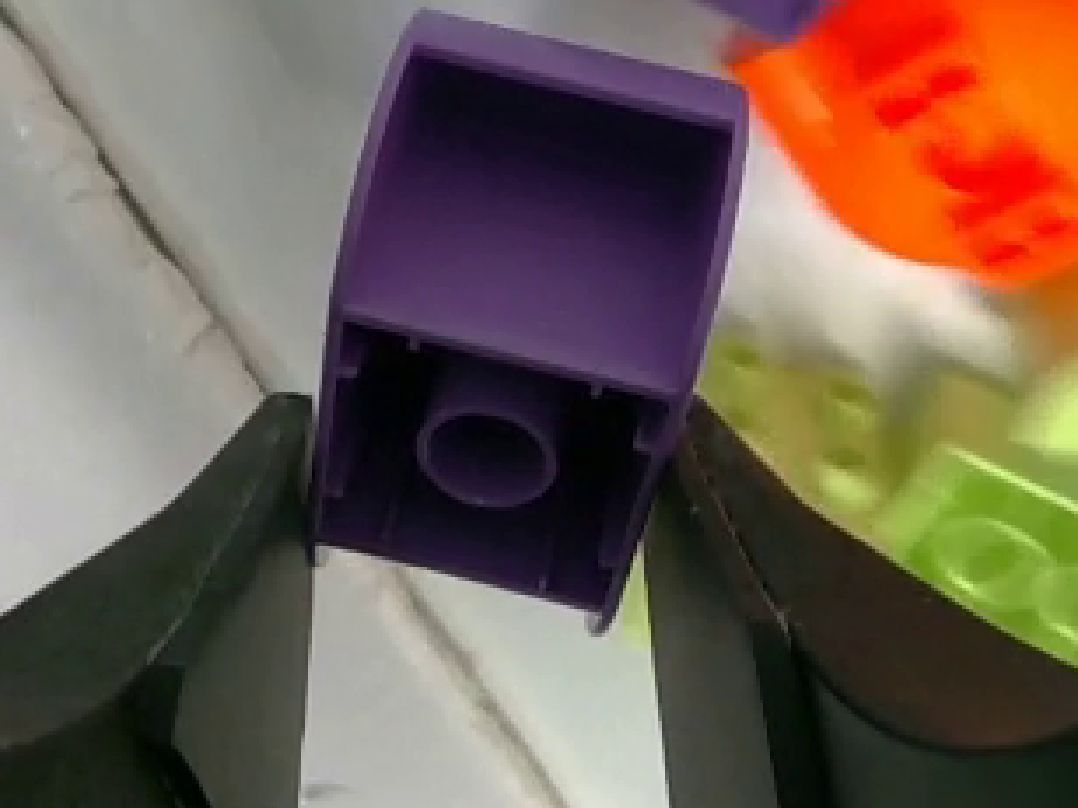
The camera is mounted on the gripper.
the purple brick located at <547, 187> width estimate ... 0.031 m
the purple brick located at <547, 187> observed depth ... 0.121 m
the purple brick located at <547, 187> length ... 0.051 m
